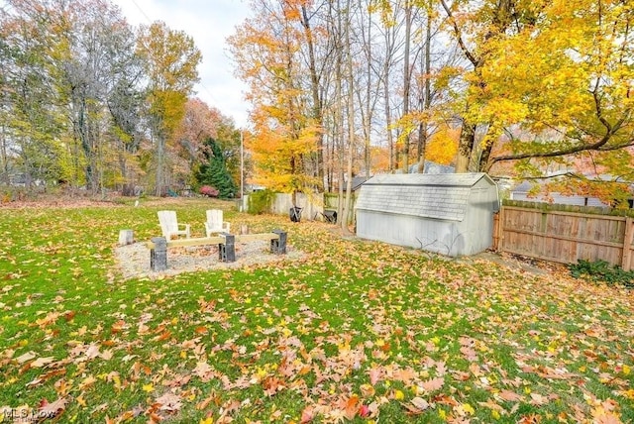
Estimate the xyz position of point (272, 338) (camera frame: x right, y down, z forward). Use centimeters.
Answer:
(-51, 145, 333)

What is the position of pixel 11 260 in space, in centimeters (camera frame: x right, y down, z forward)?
(-584, 92, 554)

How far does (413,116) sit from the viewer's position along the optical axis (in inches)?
376

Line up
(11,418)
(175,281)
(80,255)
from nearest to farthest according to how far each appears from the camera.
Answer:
(11,418) < (175,281) < (80,255)

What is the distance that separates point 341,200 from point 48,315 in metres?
9.95

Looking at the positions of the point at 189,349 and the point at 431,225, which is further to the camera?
the point at 431,225

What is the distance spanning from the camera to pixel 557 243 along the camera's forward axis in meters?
7.68

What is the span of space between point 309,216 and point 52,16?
58.9 feet

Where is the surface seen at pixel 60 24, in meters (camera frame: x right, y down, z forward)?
(-14.18, -10.40, 16.05)

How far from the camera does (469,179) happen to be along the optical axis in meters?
8.00

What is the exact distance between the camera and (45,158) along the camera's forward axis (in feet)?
51.3

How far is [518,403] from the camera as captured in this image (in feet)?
7.95

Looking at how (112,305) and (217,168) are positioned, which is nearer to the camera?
(112,305)

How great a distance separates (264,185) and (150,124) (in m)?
17.7

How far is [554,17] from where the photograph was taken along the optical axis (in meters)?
6.58

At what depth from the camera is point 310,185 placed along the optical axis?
1514 centimetres

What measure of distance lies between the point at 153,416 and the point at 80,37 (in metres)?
22.2

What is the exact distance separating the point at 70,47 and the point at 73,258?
16696 millimetres

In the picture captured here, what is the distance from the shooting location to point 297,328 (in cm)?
357

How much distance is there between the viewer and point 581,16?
19.9ft

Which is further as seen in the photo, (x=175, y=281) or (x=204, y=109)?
(x=204, y=109)

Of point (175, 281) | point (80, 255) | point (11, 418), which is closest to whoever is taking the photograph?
point (11, 418)

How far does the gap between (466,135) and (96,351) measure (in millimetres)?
10661
